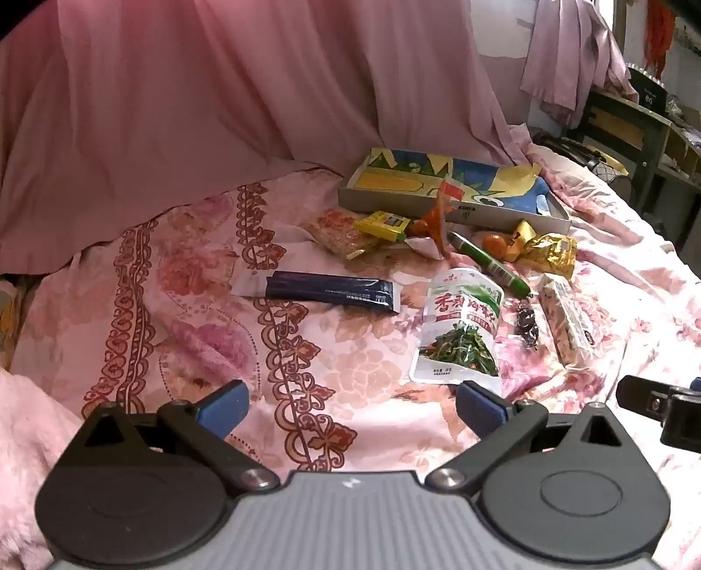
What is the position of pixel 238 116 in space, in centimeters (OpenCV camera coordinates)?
(-22.5, -37.0, 53.2)

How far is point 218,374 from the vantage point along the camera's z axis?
255mm

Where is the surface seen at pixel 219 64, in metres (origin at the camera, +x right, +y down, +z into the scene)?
(-0.241, -0.434, 0.429)

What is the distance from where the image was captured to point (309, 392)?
25.2 centimetres

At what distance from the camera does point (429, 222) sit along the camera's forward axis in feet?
1.29

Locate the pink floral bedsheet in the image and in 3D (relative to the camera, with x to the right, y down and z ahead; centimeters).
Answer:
(332, 373), at (-1.7, 5.7, 27.4)

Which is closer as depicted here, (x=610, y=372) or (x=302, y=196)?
(x=610, y=372)

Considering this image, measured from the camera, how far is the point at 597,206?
1.541ft

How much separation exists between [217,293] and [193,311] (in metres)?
0.03

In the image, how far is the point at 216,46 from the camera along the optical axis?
393 millimetres

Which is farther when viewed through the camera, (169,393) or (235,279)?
(235,279)

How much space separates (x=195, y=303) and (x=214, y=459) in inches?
11.69

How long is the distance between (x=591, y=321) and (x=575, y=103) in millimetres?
760

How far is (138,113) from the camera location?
16.39 inches

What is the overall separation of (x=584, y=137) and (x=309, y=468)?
121.6cm

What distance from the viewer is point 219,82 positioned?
18.28 inches

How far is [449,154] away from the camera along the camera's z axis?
67.5cm
